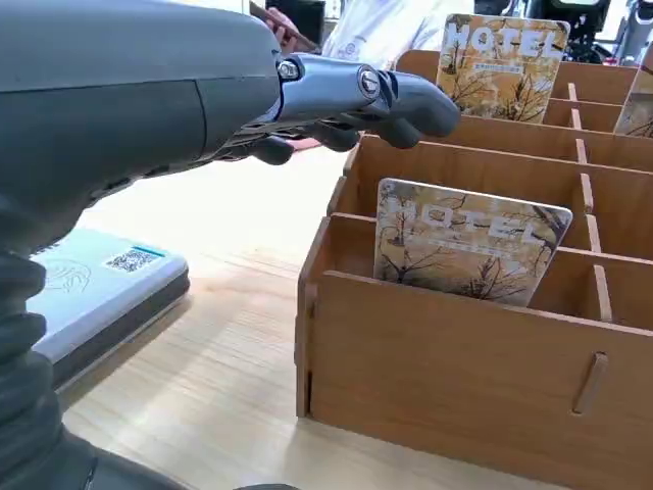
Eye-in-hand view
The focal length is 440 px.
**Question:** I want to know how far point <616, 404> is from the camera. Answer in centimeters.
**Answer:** 13.1 centimeters

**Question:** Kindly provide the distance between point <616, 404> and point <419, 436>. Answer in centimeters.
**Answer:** 6.5 centimeters

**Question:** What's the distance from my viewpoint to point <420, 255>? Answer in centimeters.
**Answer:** 13.4 centimeters

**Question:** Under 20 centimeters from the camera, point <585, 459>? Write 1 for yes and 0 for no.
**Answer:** 1

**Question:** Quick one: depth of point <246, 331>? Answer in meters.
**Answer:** 0.220 meters

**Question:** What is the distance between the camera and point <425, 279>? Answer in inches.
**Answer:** 5.5 inches

